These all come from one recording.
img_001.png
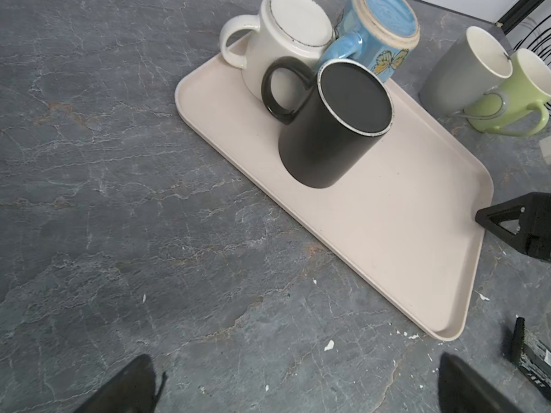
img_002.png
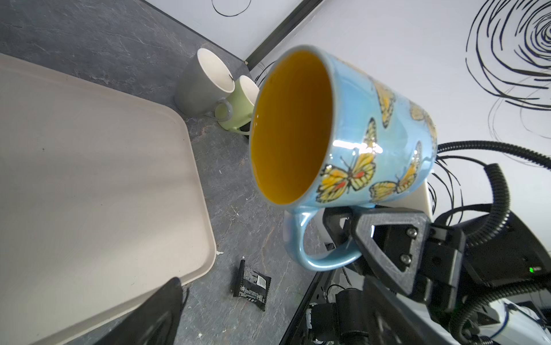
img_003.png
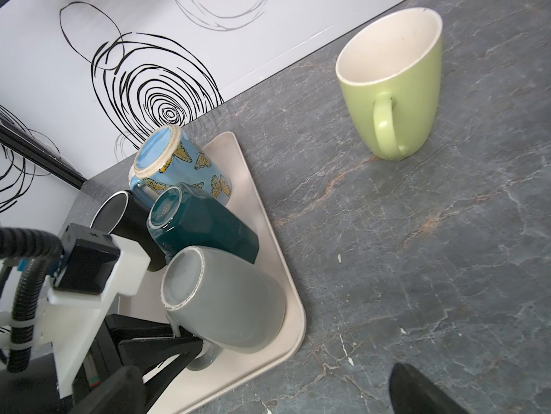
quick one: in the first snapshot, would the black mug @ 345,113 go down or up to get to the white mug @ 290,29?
up
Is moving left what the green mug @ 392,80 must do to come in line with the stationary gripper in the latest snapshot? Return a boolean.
true
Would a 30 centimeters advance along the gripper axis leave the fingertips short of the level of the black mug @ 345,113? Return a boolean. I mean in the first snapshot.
false
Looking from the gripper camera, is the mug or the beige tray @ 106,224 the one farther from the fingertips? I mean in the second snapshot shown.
the beige tray
